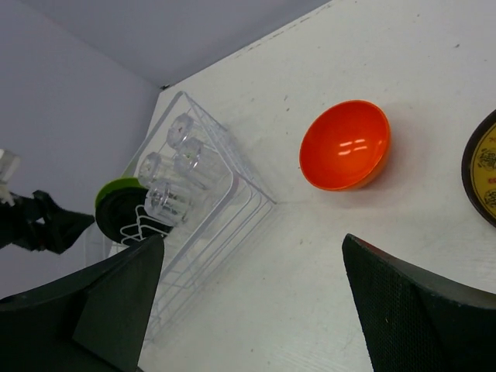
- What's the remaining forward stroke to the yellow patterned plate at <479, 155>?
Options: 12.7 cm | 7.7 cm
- 12.7 cm
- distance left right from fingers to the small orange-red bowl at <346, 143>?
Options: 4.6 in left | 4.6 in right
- 4.6 in right
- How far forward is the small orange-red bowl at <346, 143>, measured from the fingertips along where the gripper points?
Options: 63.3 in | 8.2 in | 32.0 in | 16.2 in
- 8.2 in
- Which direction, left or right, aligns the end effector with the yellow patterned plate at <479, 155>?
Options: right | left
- right
